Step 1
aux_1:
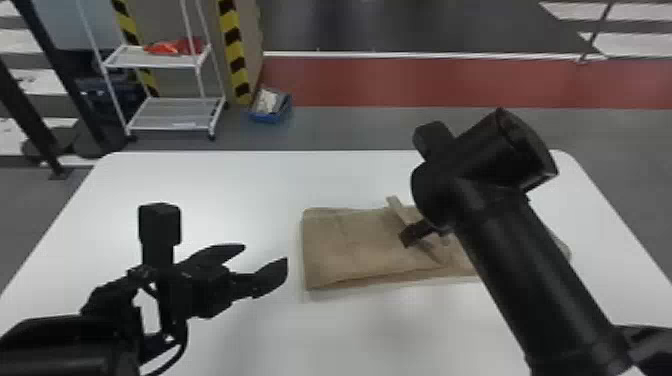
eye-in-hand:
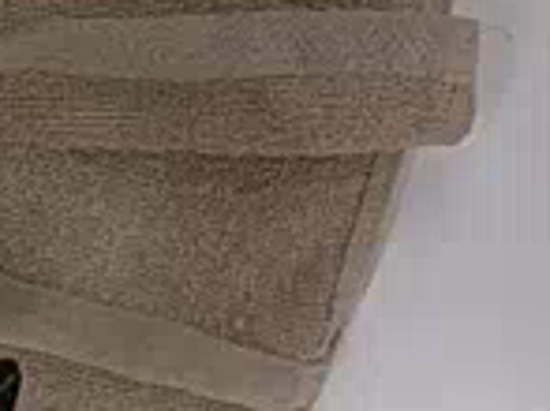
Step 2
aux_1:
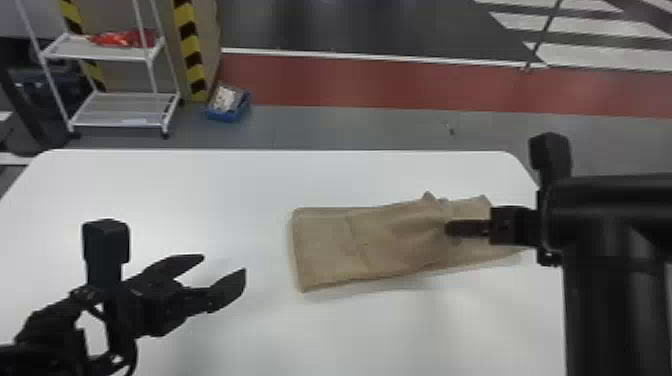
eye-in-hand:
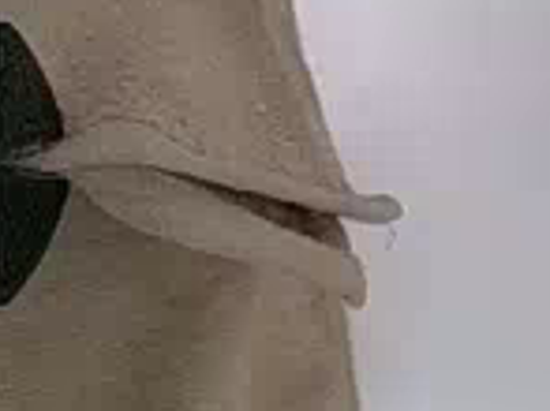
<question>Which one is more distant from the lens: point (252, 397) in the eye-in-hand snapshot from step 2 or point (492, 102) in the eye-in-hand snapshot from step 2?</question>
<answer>Point (492, 102) in the eye-in-hand snapshot from step 2</answer>
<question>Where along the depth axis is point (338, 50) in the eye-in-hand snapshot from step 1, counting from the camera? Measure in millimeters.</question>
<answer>195 mm</answer>
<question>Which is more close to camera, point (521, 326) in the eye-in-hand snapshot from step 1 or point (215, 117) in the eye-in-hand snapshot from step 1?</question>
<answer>Point (215, 117) in the eye-in-hand snapshot from step 1</answer>
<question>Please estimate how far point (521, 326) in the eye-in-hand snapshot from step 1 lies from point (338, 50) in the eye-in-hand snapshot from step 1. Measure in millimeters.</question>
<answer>127 mm</answer>
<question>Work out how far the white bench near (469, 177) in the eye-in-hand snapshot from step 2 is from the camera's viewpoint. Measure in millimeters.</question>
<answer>389 mm</answer>
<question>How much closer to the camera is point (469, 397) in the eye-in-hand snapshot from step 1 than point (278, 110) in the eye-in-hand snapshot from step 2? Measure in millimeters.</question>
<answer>59 mm</answer>
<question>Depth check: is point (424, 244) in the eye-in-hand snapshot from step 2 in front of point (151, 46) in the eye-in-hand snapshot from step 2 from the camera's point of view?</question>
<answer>No</answer>
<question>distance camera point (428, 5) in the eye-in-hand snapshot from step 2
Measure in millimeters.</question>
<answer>408 mm</answer>
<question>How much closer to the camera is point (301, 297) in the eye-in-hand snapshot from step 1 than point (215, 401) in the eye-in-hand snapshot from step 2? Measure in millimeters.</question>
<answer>41 mm</answer>
